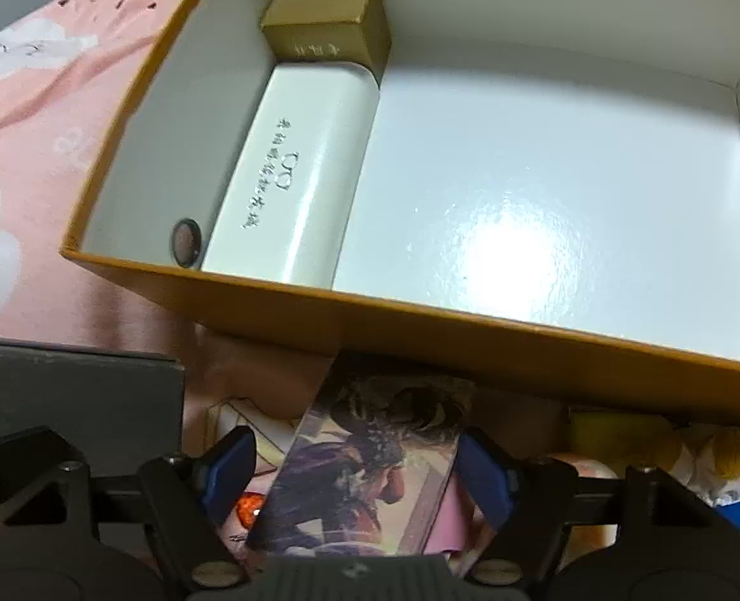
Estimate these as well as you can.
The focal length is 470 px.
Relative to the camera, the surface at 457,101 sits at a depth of 25.7cm.
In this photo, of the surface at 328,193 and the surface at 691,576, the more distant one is the surface at 328,193.
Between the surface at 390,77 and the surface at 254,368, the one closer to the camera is the surface at 254,368.
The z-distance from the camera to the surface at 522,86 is 25.2cm.
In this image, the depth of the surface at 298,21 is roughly 22.9cm.
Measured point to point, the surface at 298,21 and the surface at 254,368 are 18.8cm apart.
